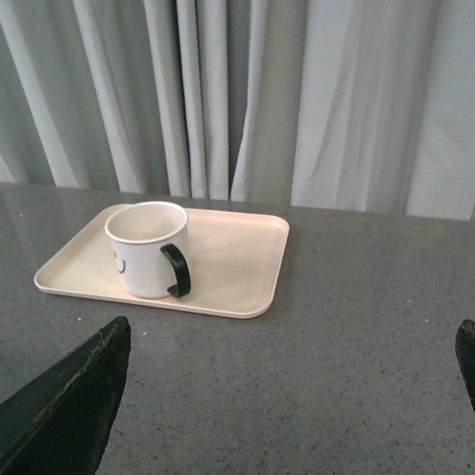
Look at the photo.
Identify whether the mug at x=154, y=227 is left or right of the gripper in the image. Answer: Left.
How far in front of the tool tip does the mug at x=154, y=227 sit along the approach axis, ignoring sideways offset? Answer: About 14.5 inches.
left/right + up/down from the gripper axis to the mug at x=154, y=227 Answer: Left by 5.7 inches, down by 6.5 inches.
